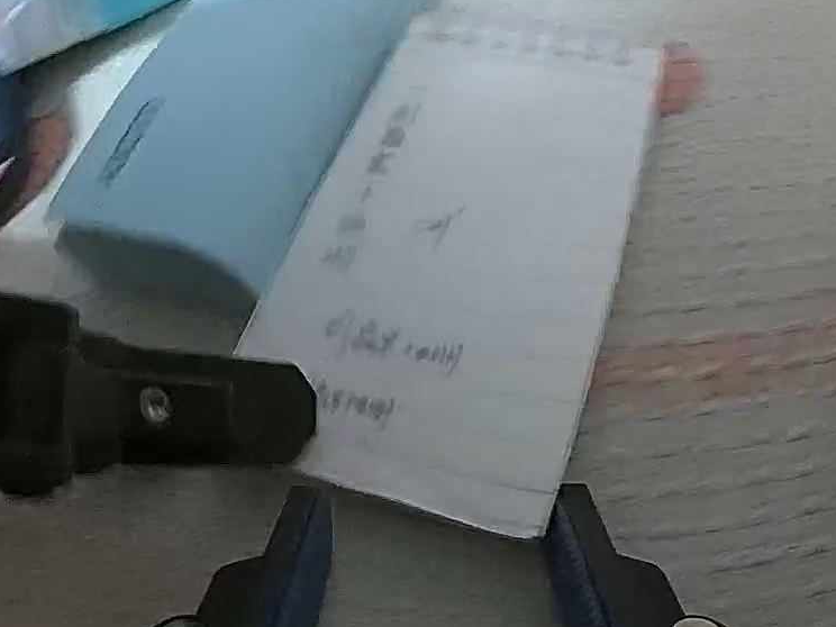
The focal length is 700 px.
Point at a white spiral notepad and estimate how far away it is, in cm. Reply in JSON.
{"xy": [442, 290], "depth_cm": 14.5}
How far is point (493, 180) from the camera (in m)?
0.159
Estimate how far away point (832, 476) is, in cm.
12.1
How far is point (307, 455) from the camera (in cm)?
13.0
